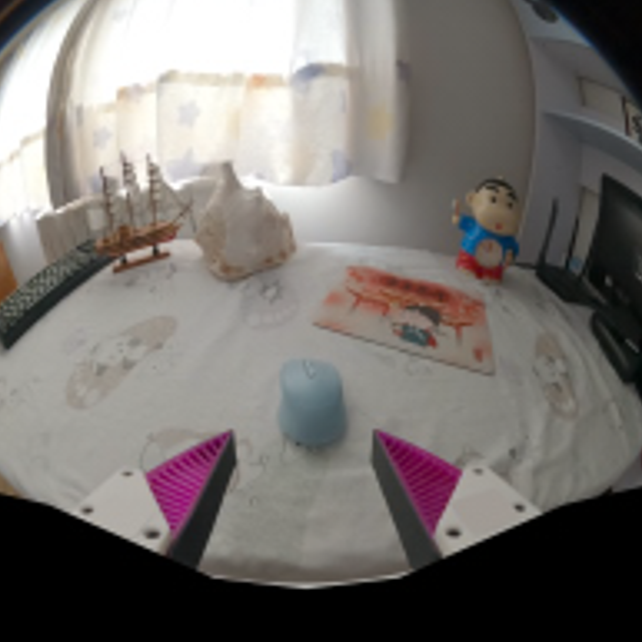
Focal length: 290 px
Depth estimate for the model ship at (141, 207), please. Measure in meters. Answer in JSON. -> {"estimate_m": 0.448}
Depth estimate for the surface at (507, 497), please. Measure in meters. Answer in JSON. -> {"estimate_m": 0.070}
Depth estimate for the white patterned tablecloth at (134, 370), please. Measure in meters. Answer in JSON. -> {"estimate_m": 0.291}
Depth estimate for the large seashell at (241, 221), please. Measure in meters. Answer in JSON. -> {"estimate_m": 0.435}
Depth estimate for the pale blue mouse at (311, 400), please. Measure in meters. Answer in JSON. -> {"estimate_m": 0.245}
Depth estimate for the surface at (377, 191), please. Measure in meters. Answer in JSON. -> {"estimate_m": 0.752}
